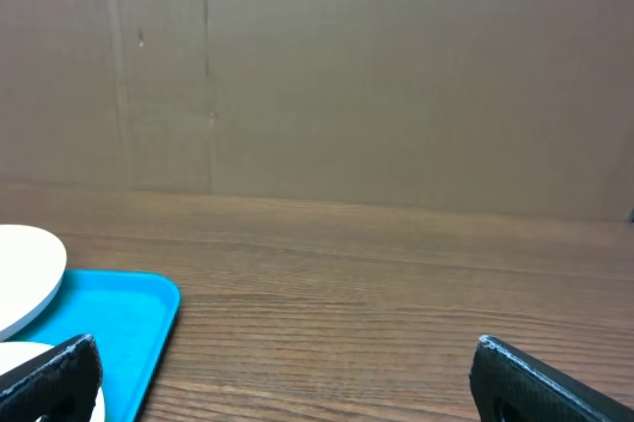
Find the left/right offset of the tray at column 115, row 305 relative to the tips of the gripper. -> Roughly 16.7 centimeters to the left.
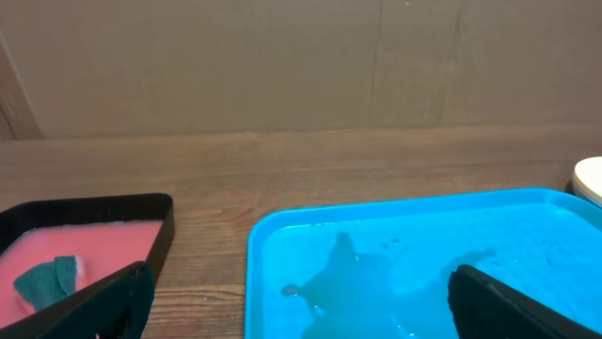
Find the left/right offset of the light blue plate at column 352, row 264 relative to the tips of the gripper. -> Roughly 5.2 centimeters to the right.
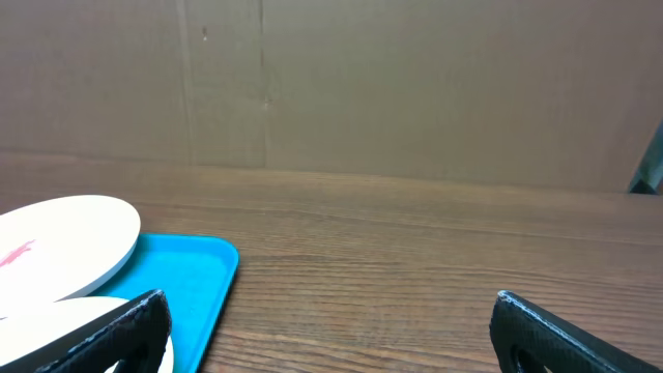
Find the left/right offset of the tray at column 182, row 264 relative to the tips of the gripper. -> Roughly 16.7 centimeters to the left.
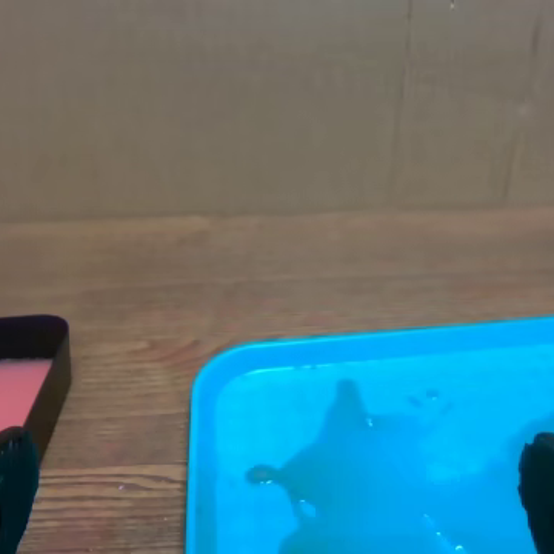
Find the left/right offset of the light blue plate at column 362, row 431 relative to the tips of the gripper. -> Roughly 5.2 centimeters to the right.
